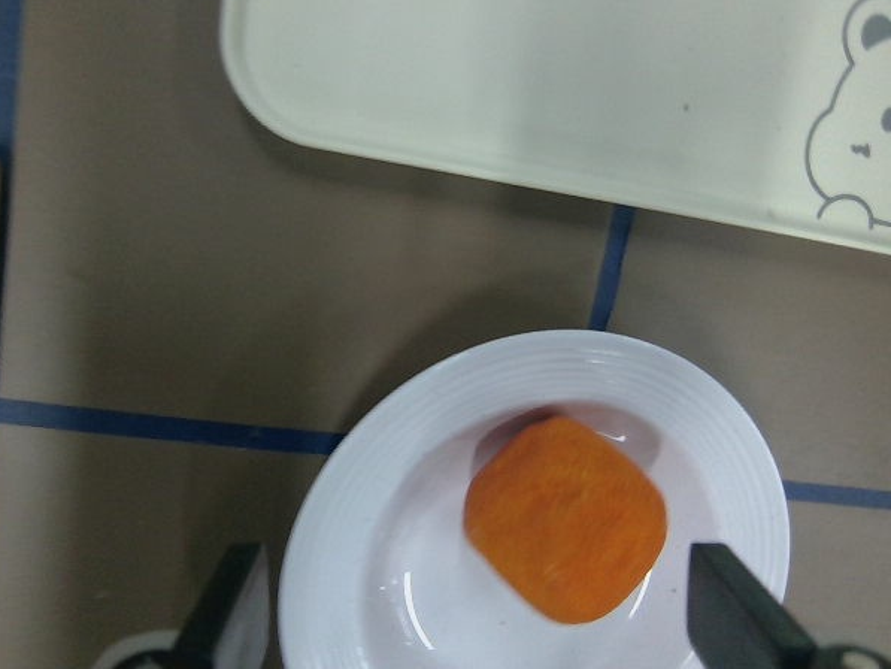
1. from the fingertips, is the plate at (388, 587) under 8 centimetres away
no
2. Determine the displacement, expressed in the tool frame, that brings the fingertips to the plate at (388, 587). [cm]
left: 3 centimetres, then down: 7 centimetres, then forward: 12 centimetres
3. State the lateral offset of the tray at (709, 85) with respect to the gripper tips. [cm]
right: 11 centimetres
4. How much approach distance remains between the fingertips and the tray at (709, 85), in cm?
15 centimetres
